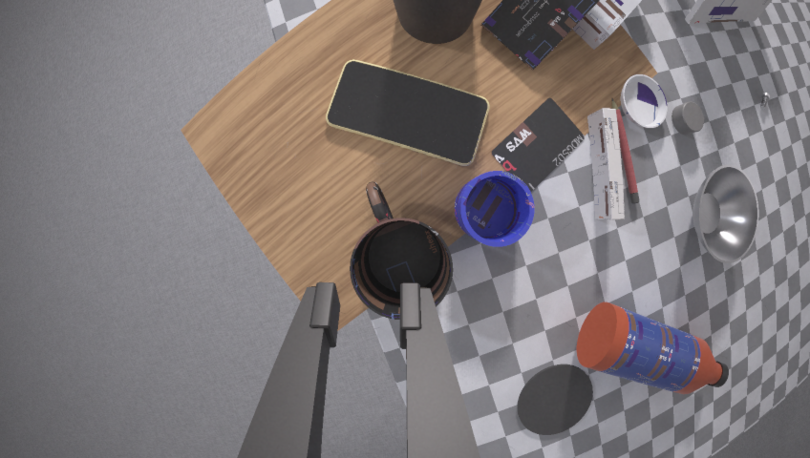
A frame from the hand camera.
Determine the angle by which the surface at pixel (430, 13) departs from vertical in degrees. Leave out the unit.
2

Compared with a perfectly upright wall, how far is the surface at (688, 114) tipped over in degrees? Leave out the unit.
88

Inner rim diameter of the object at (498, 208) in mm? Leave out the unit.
52

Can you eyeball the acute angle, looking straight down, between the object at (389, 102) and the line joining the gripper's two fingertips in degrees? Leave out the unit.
17

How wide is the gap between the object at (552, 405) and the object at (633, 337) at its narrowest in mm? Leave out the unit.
20

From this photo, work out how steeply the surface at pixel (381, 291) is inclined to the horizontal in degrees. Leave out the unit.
86

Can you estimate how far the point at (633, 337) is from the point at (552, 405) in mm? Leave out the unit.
121

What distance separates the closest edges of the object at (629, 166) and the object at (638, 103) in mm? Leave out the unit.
5

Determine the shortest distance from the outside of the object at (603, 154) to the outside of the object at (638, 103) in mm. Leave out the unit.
26

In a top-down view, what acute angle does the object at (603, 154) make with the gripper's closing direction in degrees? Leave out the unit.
87

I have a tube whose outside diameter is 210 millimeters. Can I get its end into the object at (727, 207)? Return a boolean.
false

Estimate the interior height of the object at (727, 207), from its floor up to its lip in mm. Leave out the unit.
40

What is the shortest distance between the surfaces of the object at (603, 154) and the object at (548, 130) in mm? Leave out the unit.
6

